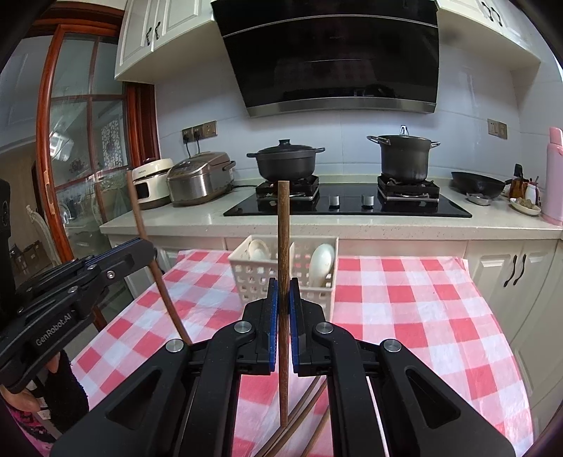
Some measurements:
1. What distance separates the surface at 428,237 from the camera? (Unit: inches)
about 18.3 in
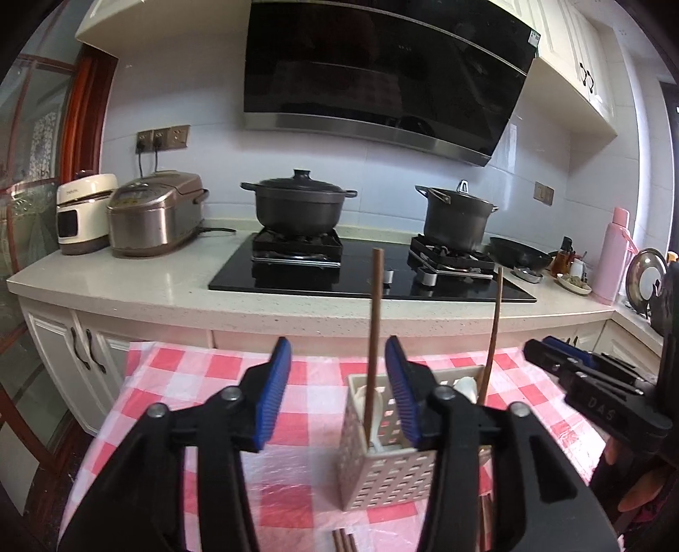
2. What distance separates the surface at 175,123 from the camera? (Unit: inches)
about 28.5 in
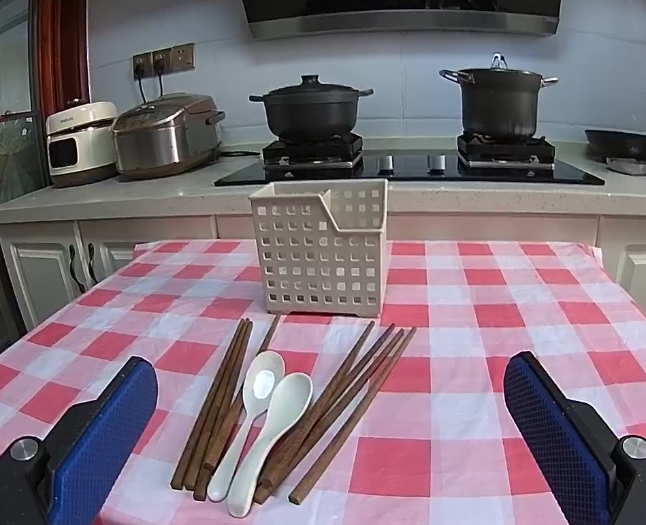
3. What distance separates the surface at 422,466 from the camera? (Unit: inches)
about 10.8 in
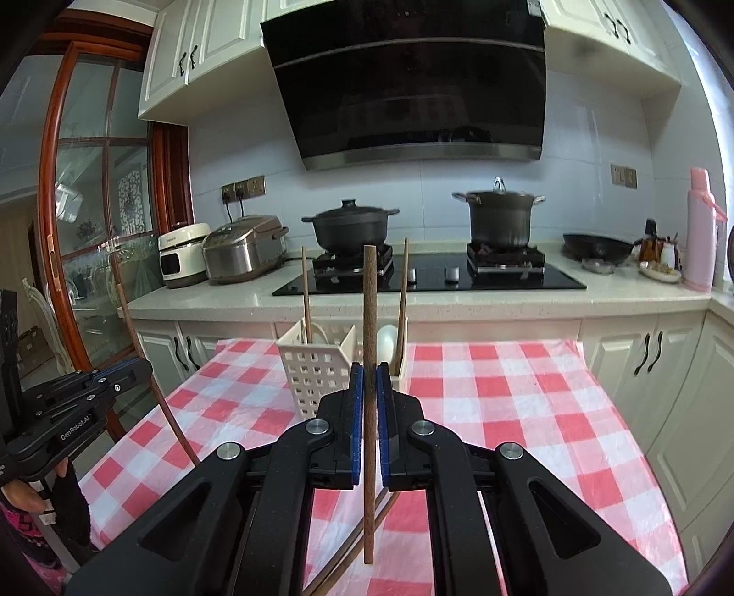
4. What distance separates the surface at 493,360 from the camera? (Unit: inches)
about 19.6 in
